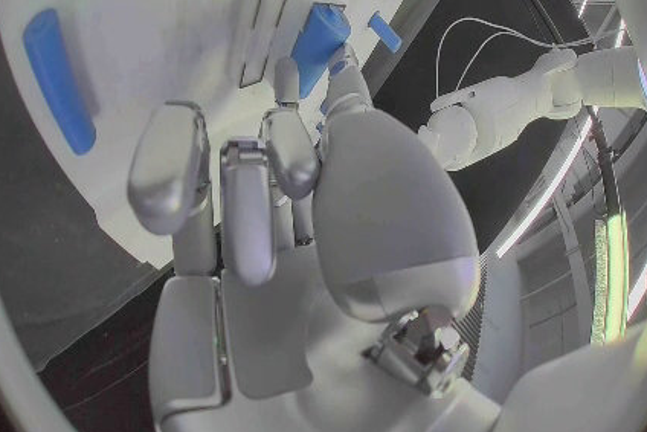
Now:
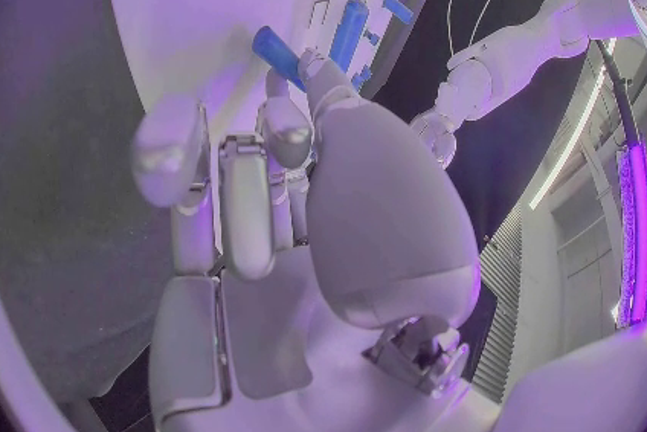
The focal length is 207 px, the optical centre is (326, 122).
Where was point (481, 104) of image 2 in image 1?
[462, 155]
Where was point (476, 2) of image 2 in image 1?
[470, 44]
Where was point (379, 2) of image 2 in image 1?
[364, 19]
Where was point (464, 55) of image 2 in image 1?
[450, 99]
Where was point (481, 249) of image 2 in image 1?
hidden
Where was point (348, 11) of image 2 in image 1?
[315, 17]
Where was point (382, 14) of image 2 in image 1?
[367, 35]
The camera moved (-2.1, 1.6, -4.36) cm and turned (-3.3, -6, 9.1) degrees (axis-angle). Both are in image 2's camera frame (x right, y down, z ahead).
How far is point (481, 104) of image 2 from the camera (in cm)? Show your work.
Match in image 1: (462, 155)
Lens distortion: too large to triangulate
Depth ≈ 31.4 cm
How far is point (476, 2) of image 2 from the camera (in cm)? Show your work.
Match in image 1: (470, 44)
Lens distortion: too large to triangulate
Depth ≈ 58.1 cm
